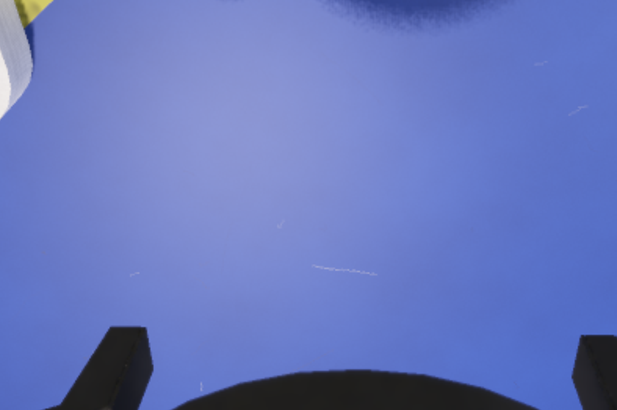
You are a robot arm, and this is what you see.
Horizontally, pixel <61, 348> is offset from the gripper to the left.
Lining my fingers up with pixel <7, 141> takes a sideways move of 116mm to the left.
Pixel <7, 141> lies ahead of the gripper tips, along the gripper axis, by 101mm.
